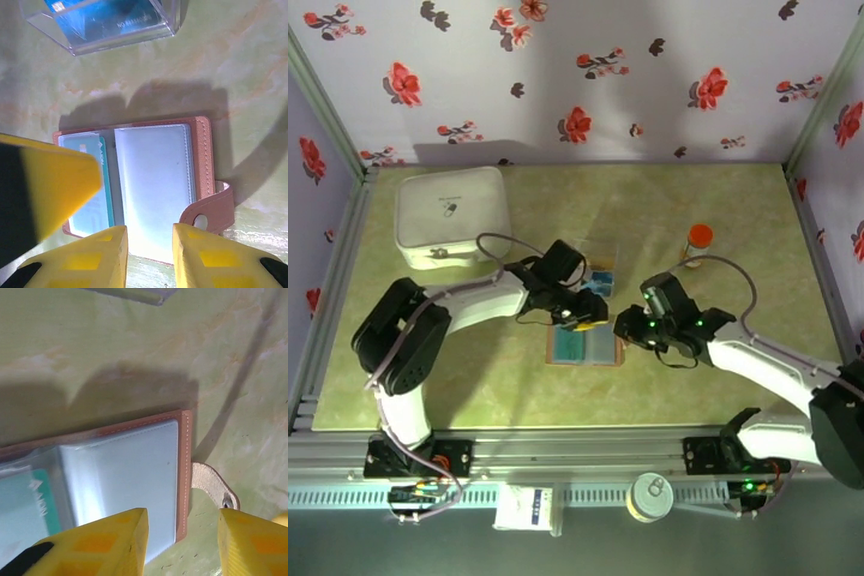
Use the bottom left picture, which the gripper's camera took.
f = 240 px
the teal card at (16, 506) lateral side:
Left
